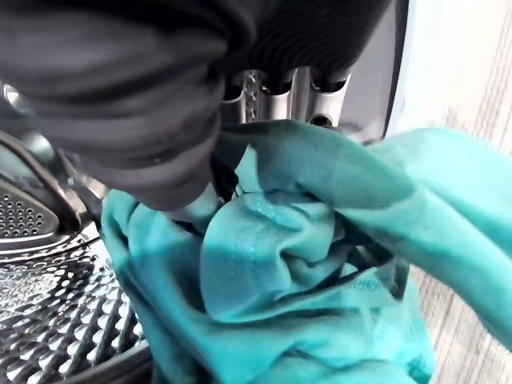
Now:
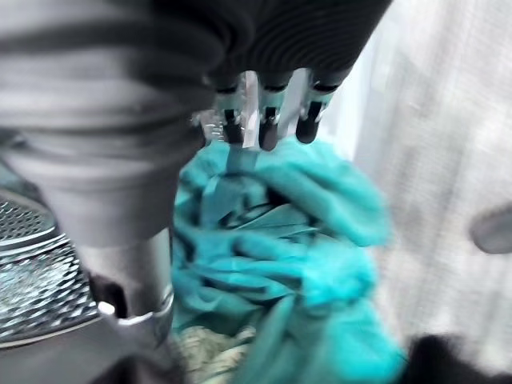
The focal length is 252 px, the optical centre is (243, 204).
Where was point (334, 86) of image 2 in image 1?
on the gripper
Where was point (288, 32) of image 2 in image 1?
on the gripper
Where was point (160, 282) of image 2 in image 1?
on the gripper
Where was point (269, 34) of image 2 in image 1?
on the gripper
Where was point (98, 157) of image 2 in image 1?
moved
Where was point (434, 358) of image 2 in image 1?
on the gripper
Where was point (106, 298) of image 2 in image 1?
on the gripper
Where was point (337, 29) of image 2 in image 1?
on the gripper
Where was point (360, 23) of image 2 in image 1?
on the gripper
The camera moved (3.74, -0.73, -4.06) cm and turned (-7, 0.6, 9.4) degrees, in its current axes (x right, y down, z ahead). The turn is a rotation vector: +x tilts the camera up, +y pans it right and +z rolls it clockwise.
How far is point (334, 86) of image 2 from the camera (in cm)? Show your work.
Same point in image 1: it moves with the camera, so can't triangulate
Depth ~ 11.0 cm
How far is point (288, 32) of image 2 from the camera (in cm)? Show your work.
Same point in image 1: it moves with the camera, so can't triangulate
Depth ~ 6.2 cm
